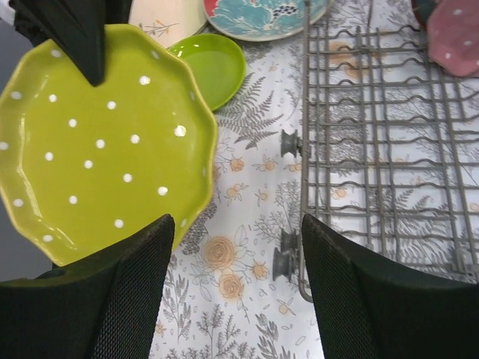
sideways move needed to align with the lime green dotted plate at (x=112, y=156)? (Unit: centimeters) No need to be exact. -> Left 10 cm
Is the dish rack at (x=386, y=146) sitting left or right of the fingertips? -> Right
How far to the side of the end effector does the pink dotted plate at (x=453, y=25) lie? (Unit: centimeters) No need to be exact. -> Right 23 cm
